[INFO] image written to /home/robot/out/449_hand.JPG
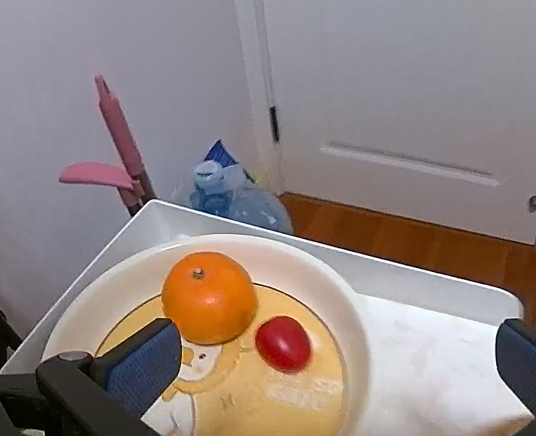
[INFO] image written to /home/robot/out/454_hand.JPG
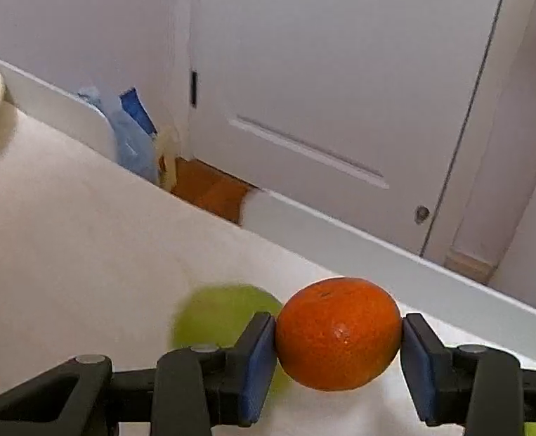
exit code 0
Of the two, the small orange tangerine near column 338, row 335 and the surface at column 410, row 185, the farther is the surface at column 410, row 185.
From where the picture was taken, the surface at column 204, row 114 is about 1535 millimetres away.
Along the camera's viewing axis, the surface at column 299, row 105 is 1323 millimetres out.
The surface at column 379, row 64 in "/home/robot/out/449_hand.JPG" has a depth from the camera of 1190 millimetres.
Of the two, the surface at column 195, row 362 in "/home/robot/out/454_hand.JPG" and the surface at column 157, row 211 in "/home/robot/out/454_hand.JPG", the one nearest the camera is the surface at column 195, row 362 in "/home/robot/out/454_hand.JPG".
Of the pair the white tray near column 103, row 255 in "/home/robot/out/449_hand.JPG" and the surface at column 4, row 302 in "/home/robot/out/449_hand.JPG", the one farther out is the surface at column 4, row 302 in "/home/robot/out/449_hand.JPG".
